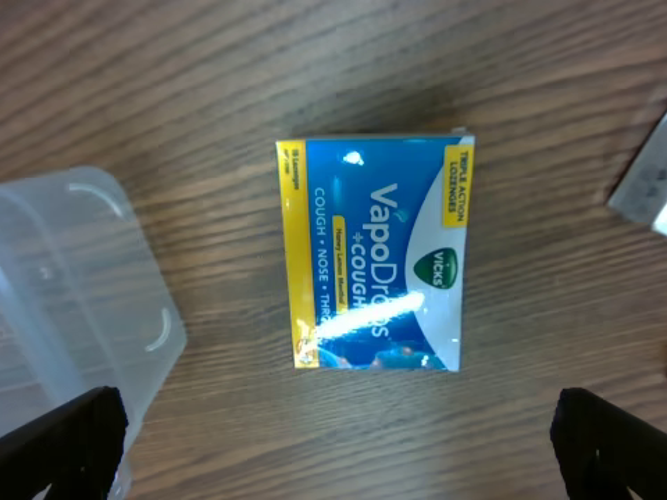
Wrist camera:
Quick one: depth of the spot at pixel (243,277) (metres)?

0.240 metres.

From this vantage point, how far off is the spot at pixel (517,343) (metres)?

0.240 metres.

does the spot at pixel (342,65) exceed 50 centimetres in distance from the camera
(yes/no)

No.

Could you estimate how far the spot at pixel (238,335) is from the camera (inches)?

10.0 inches.

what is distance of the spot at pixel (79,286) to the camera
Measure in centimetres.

16.4 centimetres.

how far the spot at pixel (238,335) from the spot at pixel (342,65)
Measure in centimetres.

15.2 centimetres.

